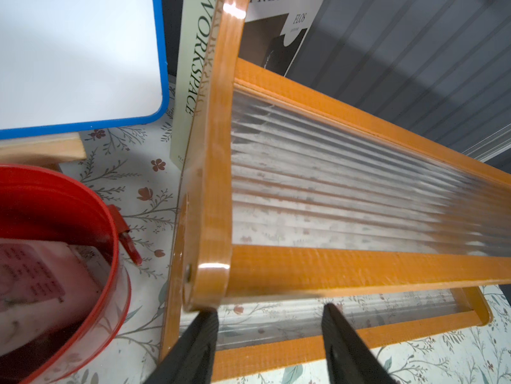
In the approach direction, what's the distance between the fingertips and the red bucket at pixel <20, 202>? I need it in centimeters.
Roughly 4.6 centimeters ahead of the tips.
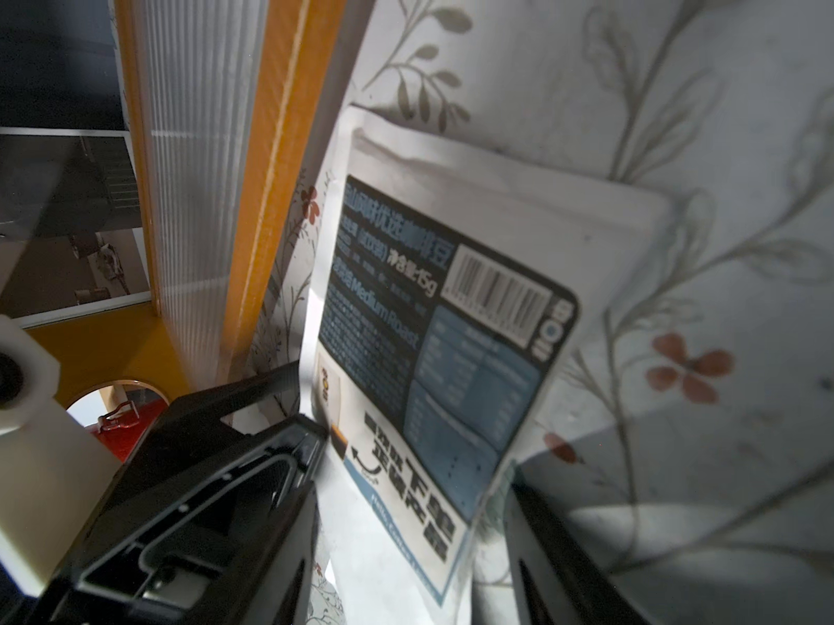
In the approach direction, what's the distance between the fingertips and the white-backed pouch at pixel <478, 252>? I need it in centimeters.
Roughly 1.5 centimeters ahead of the tips.
